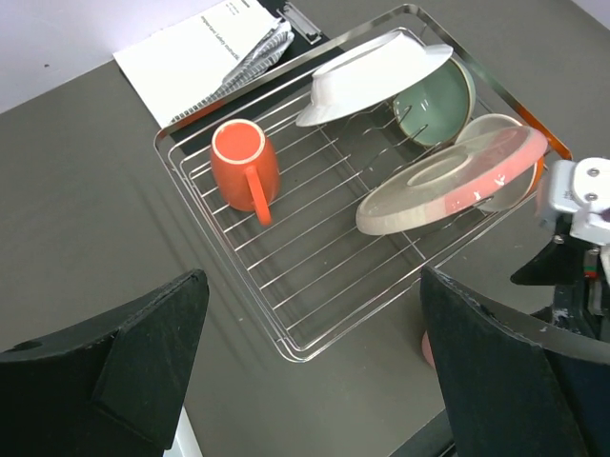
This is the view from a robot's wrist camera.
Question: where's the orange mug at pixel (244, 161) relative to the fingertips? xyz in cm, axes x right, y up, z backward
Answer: (-7.1, 9.2, -24.9)

